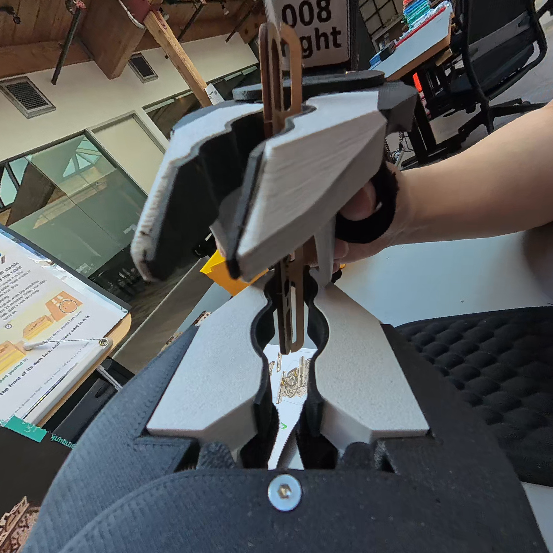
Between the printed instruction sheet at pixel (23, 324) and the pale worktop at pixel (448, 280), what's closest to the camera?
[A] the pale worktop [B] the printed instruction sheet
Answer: A
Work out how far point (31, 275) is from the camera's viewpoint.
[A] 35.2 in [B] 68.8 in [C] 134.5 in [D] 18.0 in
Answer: D
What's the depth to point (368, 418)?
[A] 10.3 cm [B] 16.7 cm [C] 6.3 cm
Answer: C
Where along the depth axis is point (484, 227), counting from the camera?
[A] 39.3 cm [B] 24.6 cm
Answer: B
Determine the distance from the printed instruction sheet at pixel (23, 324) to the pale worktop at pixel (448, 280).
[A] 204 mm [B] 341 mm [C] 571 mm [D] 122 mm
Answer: C
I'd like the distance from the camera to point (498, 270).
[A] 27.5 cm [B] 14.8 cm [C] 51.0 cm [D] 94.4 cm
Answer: A
